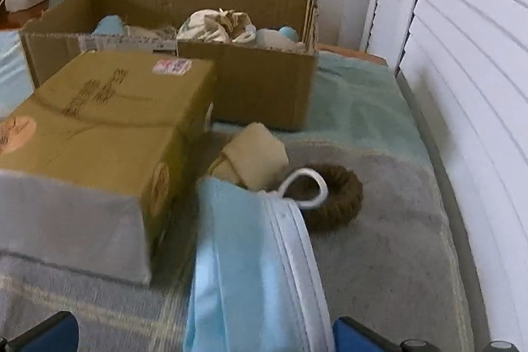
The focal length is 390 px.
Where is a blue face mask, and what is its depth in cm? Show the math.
Position in the image: (256, 313)
Endpoints: (194, 276), (318, 270)
Size in pixels = sqrt((318 - 194)**2 + (276 - 270)**2) = 124 px
Physical size ~ 4.7 cm
Depth = focal length * physical size / size in pixels = 390 * 4.7 / 124 = 14.8 cm
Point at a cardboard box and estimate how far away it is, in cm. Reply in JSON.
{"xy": [77, 182], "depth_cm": 14.7}
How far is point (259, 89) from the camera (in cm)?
25.2
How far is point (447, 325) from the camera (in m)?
0.167
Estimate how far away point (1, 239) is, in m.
0.186
